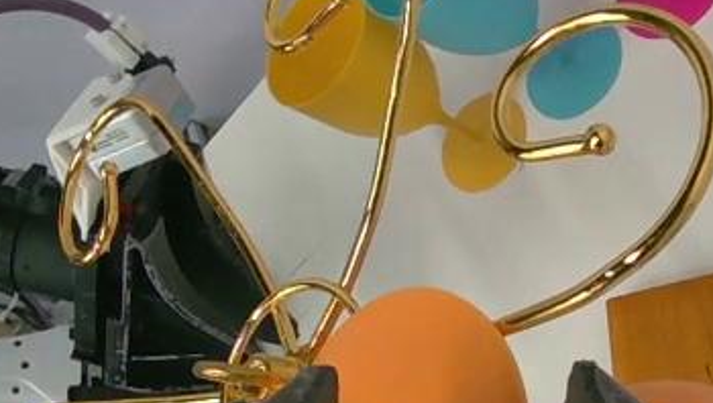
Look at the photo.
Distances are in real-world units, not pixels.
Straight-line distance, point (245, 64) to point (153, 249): 50 cm.
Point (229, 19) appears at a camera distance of 85 cm.
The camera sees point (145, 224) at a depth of 42 cm.
